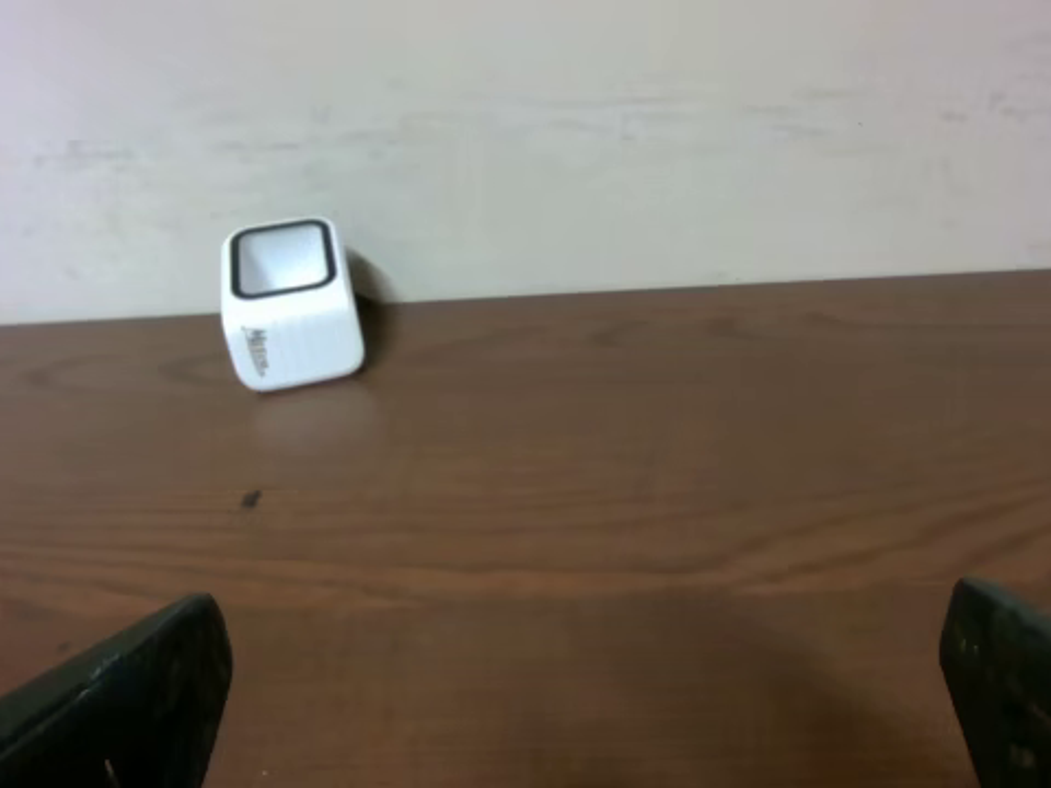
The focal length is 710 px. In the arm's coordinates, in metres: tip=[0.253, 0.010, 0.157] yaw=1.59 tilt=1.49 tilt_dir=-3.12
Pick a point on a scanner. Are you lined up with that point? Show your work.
Scanner: at (290, 300)
Where the gripper would land if lowered vertically: below the picture
Error right in the picture ≈ -0.197 m
Error up in the picture ≈ 0.377 m
Picture right, in the arm's axes = (cos(yaw), sin(yaw)) = (cos(1.59), sin(1.59)) = (-0.019, 1.000)
Picture up, in the arm's axes = (-sin(yaw), cos(yaw)) = (-1.000, -0.019)
Move = error right · picture right + error up · picture up = -0.197 · (-0.019, 1.000) + 0.377 · (-1.000, -0.019) = (-0.373, -0.204) m
Goal = tip + move = (0.253, 0.010) + (-0.373, -0.204) = (-0.120, -0.194) m
Length of the move = √((-0.373)² + (-0.204)²) = 0.425 m
Lined up (within 0.02 m)? 0.425 ≥ 0.02, so no
